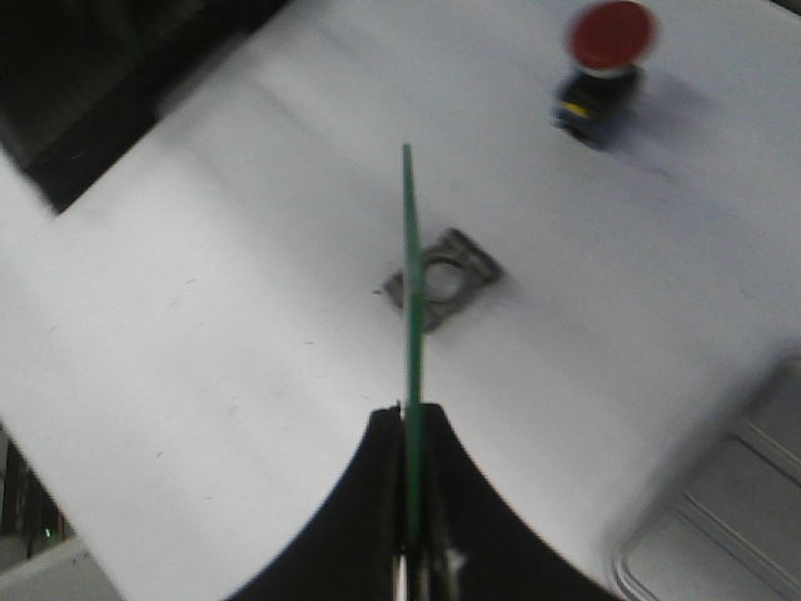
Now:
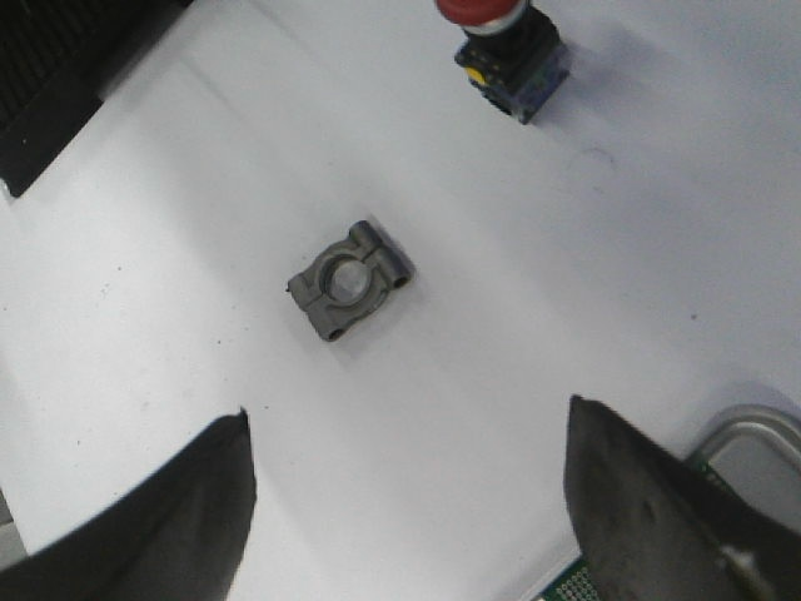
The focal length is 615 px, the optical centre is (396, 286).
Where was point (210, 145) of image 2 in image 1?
[282, 164]
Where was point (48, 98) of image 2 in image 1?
[108, 114]
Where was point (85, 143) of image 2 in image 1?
[139, 160]
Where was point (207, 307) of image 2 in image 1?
[292, 312]
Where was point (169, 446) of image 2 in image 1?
[263, 444]
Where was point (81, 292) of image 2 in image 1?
[147, 302]
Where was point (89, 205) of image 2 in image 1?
[149, 219]
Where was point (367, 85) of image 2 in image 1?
[440, 114]
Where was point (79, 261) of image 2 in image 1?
[142, 272]
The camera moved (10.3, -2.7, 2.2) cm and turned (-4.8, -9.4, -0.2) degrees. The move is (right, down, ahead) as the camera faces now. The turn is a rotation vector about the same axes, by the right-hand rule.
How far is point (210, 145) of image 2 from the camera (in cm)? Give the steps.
In image 1: (282, 164)
Lens distortion: small
Without the rotation = (282, 164) rotated by (4.8, 9.4, 0.2) degrees = (383, 112)
Parallax in x = 383 - 210 = 173 px
Pixels from centre = 383 - 396 = -13 px
Depth = (focal length * move right - pixels from centre * move ahead) / parallax = (615 * 10.3 - (-13) * 2.2) / 173 = (6334.5 - (-28.6)) / 173 = 6363.1 / 173 = 36.8 cm
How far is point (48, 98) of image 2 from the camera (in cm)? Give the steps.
In image 1: (108, 114)
Lens distortion: small
Without the rotation = (108, 114) rotated by (4.8, 9.4, 0.2) degrees = (218, 68)
Parallax in x = 218 - 48 = 170 px
Pixels from centre = 218 - 396 = -178 px
Depth = (focal length * move right - pixels from centre * move ahead) / parallax = (615 * 10.3 - (-178) * 2.2) / 170 = (6334.5 - (-391.6)) / 170 = 6726.1 / 170 = 39.6 cm
